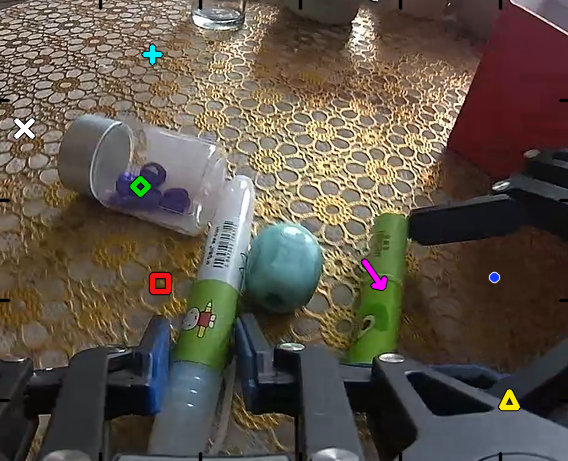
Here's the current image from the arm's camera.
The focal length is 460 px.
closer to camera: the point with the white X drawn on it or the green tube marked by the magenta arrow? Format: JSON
{"estimate": "green tube marked by the magenta arrow"}

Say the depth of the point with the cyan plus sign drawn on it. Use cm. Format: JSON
{"estimate_cm": 30.0}

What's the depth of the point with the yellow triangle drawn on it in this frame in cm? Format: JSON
{"estimate_cm": 10.6}

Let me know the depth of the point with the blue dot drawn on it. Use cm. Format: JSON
{"estimate_cm": 21.8}

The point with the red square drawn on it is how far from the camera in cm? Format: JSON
{"estimate_cm": 17.9}

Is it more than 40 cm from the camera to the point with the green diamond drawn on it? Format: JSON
{"estimate": false}

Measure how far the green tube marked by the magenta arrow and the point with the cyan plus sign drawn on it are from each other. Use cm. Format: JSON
{"estimate_cm": 23.1}

